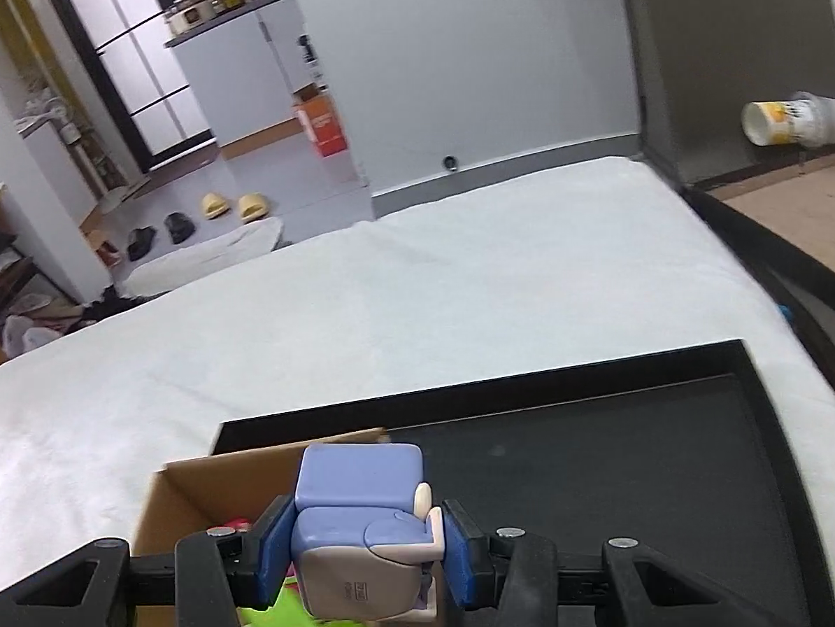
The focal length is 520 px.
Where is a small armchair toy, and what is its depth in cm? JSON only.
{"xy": [366, 535], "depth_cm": 11.8}
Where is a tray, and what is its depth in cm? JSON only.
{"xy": [669, 451], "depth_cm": 29.1}
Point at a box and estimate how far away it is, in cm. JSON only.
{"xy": [316, 113], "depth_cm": 187.3}
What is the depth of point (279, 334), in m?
0.517
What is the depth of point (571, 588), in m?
0.085
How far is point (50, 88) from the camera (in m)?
2.267
